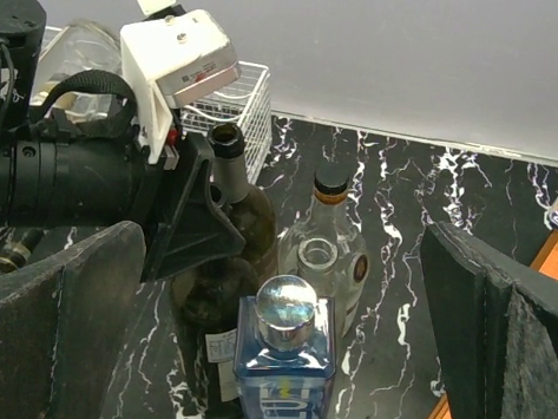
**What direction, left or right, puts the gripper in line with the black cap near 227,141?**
left

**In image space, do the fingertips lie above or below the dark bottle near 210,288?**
Above

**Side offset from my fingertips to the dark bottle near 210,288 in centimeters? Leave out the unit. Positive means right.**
-7

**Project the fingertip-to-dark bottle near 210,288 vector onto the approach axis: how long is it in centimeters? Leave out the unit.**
10

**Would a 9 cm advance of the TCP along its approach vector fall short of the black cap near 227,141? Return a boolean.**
True

